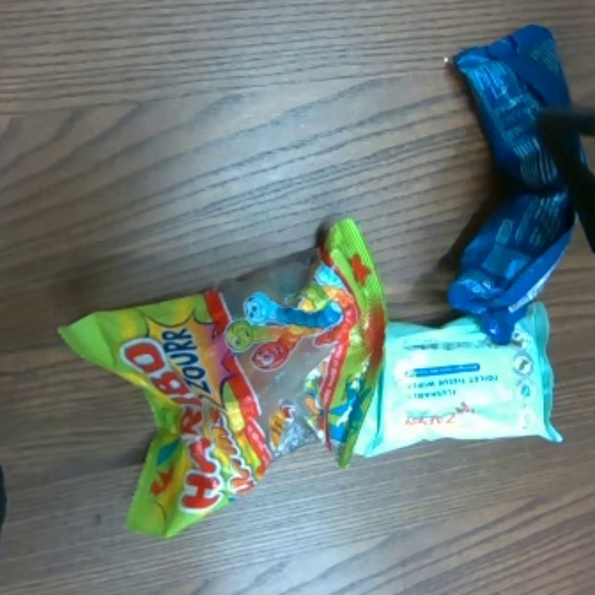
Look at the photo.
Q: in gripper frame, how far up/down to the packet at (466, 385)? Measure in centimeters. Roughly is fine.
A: Down 13 cm
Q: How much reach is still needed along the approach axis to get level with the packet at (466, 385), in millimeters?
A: 202 mm
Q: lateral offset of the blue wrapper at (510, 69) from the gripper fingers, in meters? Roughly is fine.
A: Right 0.12 m
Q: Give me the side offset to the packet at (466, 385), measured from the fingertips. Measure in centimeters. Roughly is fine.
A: Right 10 cm
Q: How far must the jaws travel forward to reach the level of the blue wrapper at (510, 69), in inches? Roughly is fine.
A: 10 in
